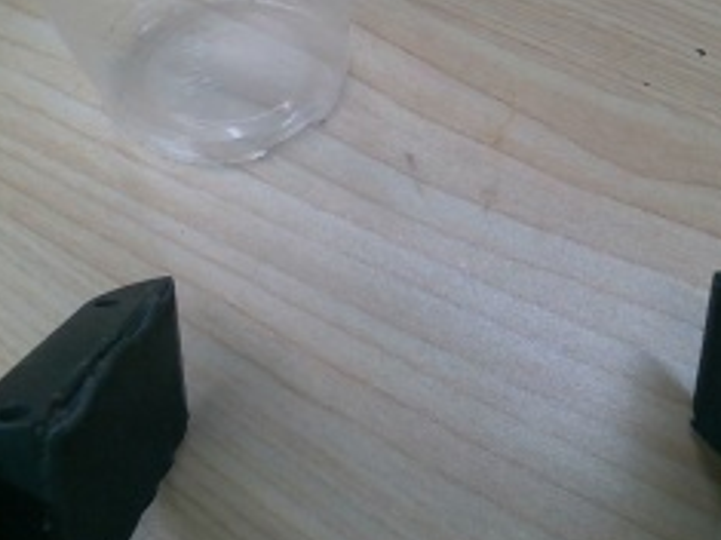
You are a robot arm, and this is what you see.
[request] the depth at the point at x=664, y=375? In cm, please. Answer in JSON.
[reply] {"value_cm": 10.2}
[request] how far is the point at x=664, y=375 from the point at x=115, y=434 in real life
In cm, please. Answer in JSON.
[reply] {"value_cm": 8.0}
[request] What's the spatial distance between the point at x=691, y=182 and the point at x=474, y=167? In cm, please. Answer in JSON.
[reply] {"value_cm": 4.0}
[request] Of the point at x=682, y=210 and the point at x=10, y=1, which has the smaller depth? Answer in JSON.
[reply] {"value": "point at x=682, y=210"}
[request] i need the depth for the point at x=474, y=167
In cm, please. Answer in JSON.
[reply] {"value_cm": 12.3}
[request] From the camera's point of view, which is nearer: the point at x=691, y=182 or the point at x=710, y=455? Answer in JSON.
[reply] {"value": "point at x=710, y=455"}
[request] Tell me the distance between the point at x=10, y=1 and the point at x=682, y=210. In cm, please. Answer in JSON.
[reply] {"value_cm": 14.7}
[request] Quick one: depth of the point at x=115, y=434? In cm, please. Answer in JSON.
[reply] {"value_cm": 6.8}
